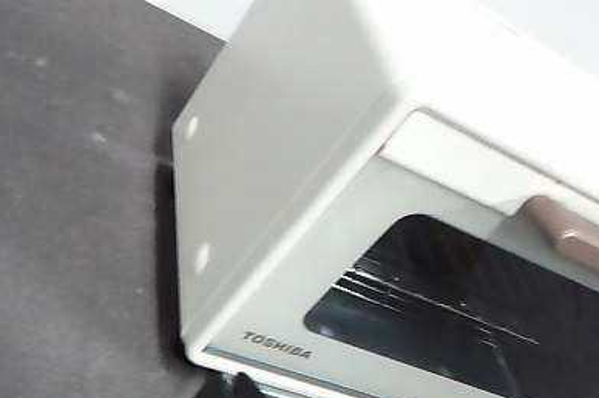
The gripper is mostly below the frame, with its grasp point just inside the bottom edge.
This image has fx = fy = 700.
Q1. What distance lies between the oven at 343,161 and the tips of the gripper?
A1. About 0.175m

